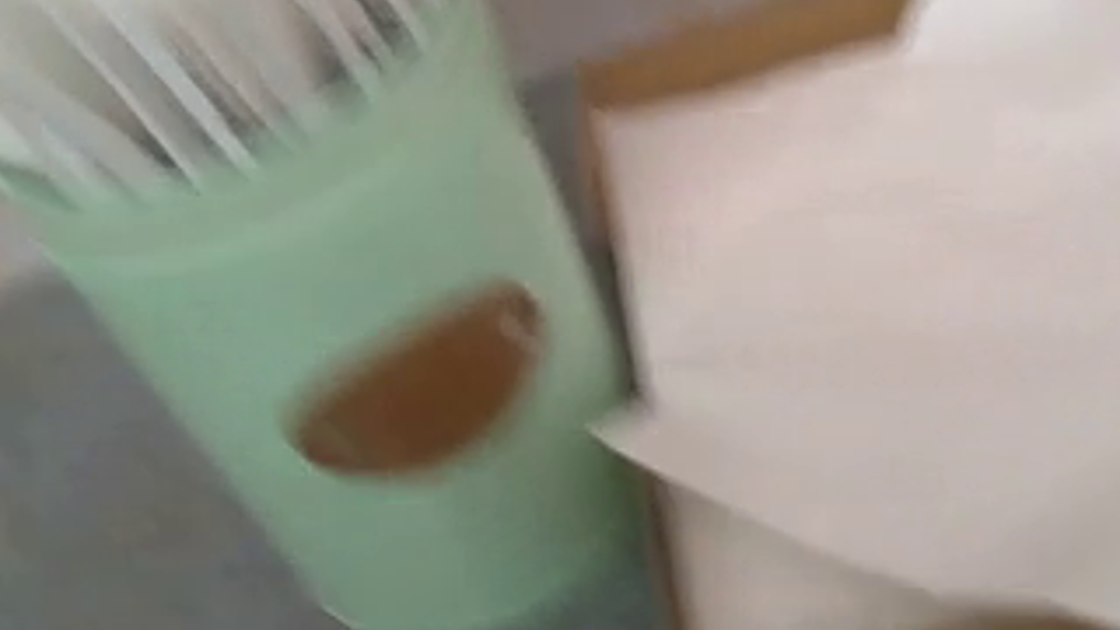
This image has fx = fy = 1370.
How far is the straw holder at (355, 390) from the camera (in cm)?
30.5
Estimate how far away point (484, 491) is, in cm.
31.3
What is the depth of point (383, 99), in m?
0.242
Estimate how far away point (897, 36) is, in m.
0.398
